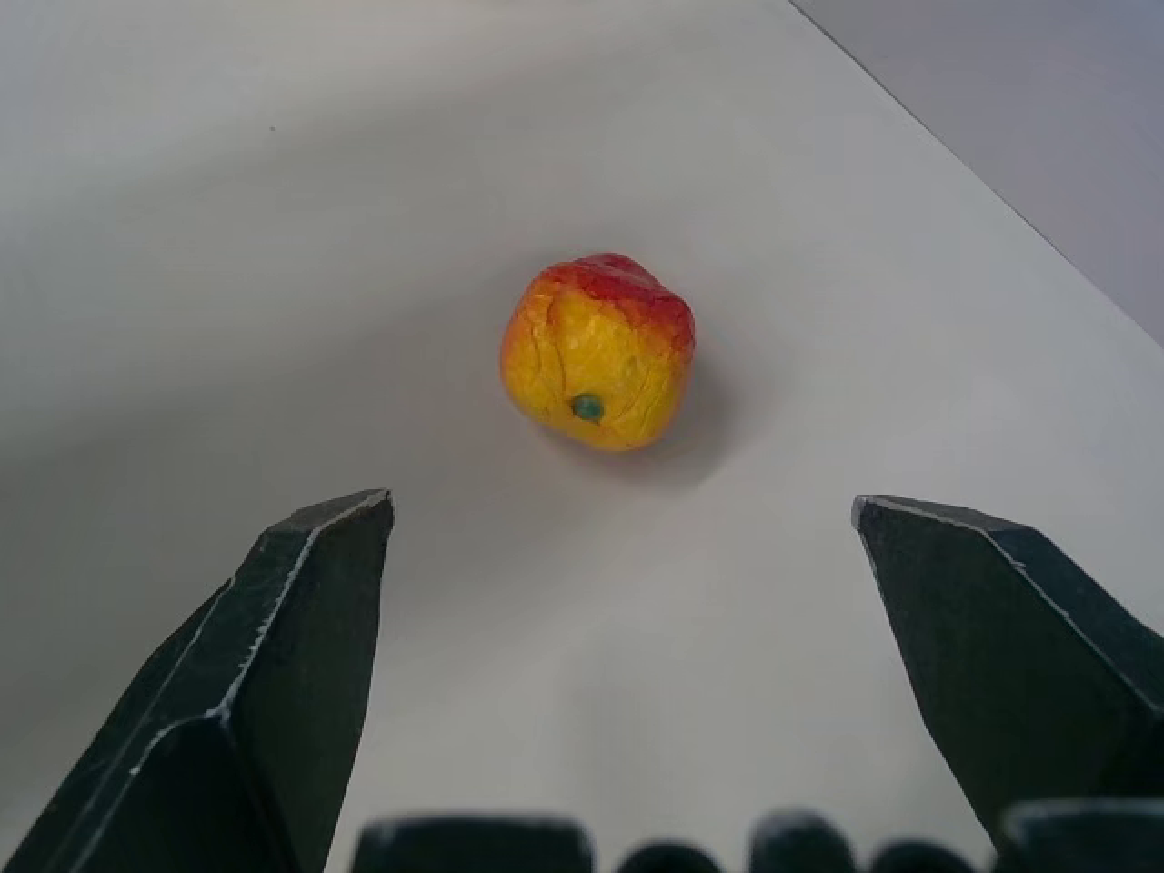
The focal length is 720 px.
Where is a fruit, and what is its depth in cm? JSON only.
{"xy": [601, 341], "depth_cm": 17.5}
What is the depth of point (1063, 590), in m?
0.067
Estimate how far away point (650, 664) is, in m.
0.183
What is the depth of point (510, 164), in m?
0.246
